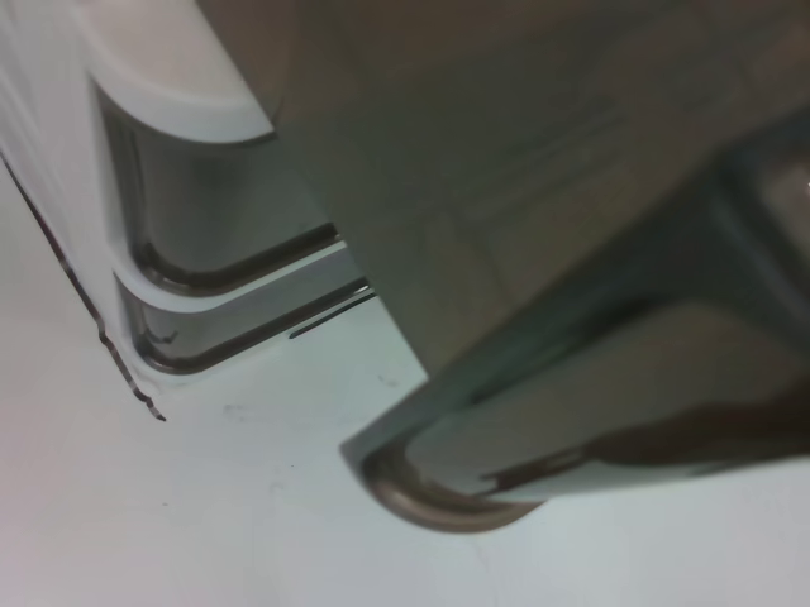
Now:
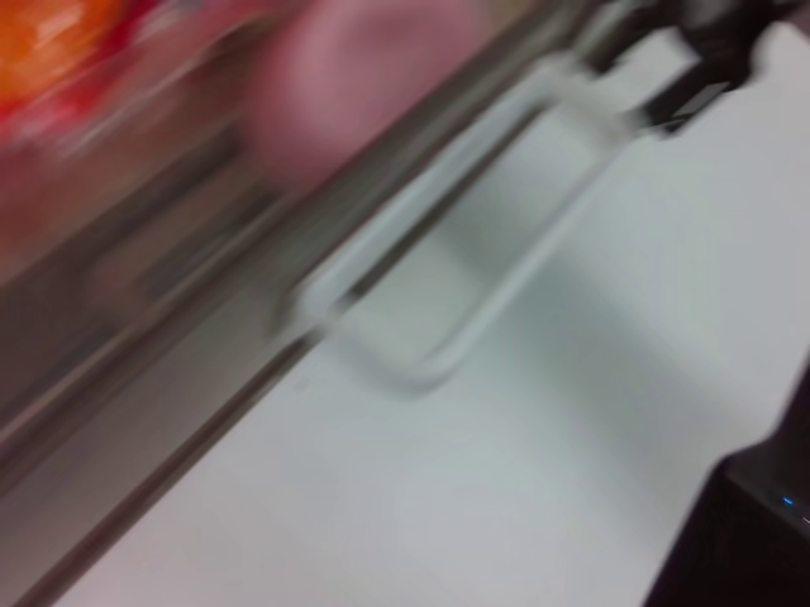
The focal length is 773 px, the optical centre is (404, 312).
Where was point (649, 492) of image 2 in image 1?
out of view
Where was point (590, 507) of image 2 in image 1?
out of view
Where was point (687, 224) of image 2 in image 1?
out of view
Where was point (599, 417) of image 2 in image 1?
out of view
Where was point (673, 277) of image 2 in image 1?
out of view
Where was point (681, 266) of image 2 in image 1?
out of view
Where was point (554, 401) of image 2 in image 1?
out of view
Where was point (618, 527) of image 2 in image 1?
out of view
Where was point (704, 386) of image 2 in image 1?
out of view
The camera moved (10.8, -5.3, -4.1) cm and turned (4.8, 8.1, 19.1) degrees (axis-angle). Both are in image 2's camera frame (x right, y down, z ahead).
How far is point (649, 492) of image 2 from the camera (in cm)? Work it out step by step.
Match in image 1: out of view, so can't triangulate
Depth ~ 42.3 cm
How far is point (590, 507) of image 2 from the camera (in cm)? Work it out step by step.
Match in image 1: out of view, so can't triangulate
Depth ~ 41.2 cm
